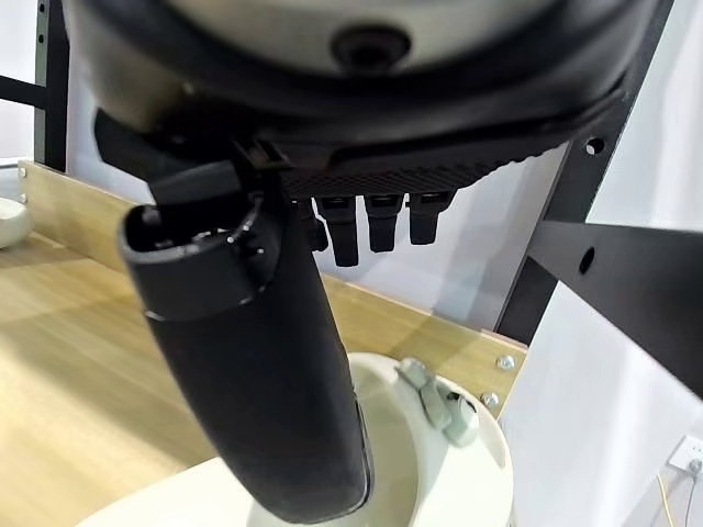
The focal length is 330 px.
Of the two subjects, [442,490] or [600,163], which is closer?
[442,490]

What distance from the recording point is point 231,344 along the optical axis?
0.208ft

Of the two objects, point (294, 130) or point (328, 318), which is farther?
point (328, 318)

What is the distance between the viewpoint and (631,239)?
3.33 inches

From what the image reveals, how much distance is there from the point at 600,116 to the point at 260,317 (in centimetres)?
7.4

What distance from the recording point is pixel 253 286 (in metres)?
0.061

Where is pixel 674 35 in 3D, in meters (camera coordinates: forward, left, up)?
(0.258, -0.261, 0.191)

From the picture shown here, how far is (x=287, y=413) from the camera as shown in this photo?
0.238ft

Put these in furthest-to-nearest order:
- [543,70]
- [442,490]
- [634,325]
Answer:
[442,490] → [634,325] → [543,70]

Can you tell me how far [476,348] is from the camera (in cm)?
30.2

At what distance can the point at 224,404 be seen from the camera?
68 millimetres

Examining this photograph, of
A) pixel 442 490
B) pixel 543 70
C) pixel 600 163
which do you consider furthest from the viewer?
pixel 600 163

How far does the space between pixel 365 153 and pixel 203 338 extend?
0.046 m

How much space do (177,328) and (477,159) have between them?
0.220 ft

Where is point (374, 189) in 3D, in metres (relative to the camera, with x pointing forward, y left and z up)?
(0.087, -0.007, 0.022)

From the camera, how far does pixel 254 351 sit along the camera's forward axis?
0.213 ft

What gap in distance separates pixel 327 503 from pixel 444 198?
104mm

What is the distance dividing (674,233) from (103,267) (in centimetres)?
60.6

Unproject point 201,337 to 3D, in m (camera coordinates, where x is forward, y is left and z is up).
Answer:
(0.062, 0.027, -0.012)

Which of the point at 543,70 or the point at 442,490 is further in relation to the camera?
the point at 442,490

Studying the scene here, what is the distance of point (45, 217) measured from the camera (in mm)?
545

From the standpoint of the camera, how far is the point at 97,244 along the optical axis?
50.9cm
